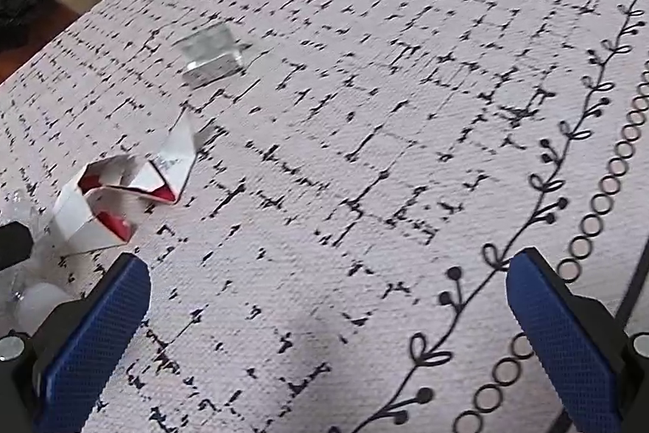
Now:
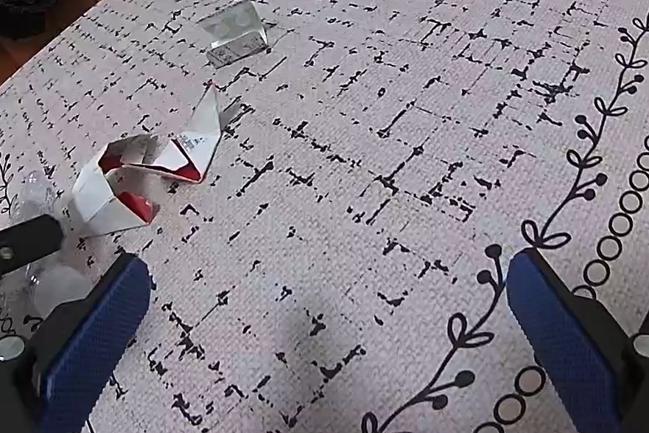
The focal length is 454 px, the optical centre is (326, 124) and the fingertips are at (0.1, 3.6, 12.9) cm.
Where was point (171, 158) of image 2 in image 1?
[148, 179]
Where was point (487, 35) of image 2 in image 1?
[455, 59]
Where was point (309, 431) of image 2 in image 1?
out of view
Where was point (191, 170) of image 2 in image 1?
[166, 191]
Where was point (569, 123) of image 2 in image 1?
[533, 147]
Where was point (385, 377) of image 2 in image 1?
[349, 393]
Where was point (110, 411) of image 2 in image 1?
[91, 423]
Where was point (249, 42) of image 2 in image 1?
[224, 64]
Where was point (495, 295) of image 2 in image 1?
[455, 316]
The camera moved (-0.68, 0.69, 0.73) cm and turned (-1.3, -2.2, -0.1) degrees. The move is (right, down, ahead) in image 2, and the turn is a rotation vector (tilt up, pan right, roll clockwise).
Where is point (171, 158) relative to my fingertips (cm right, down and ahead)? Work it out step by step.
In image 1: (148, 179)
Lens distortion: too large to triangulate
Depth ≈ 25.0 cm
Right of the camera ≈ -8.9 cm
Down from the camera ≈ 2.0 cm
Offset = (right, down, depth) − fingertips = (-8.9, 2.0, 25.0) − (0.1, 3.6, 12.9) = (-9.0, -1.6, 12.1) cm
Would the fingertips close on that exact spot? no
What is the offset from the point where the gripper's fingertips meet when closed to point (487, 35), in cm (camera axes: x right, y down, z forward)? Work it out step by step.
In image 1: (455, 59)
Lens distortion: too large to triangulate
Depth ≈ 24.8 cm
Right of the camera ≈ 9.3 cm
Down from the camera ≈ -5.1 cm
Offset = (right, down, depth) − fingertips = (9.3, -5.1, 24.8) − (0.1, 3.6, 12.9) = (9.2, -8.7, 11.9) cm
Would the fingertips close on that exact spot? no
